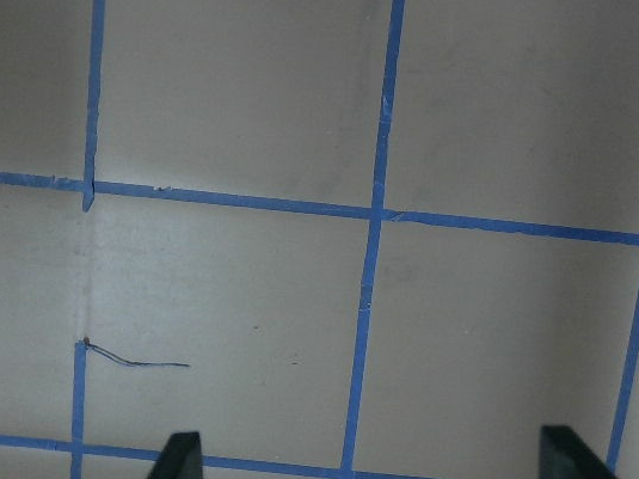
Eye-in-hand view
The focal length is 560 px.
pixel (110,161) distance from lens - 47.3 cm
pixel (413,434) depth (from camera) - 50.0 cm
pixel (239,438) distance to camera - 50.5 cm
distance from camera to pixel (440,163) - 46.7 cm
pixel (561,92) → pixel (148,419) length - 45.7 cm
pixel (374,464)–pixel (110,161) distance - 35.5 cm
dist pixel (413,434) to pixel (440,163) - 24.3 cm
